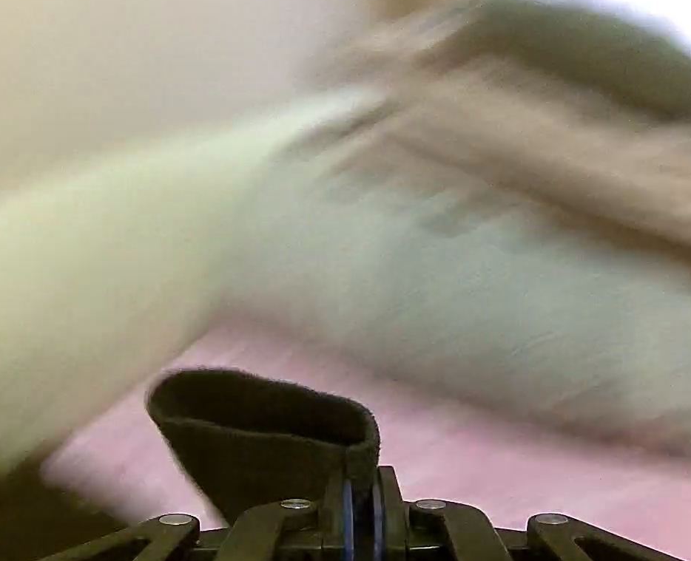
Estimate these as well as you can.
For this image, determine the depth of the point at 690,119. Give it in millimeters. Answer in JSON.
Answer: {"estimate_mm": 444}
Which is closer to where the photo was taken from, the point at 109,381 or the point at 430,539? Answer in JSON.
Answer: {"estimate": "point at 430,539"}
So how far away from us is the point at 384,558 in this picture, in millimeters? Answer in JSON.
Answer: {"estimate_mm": 82}
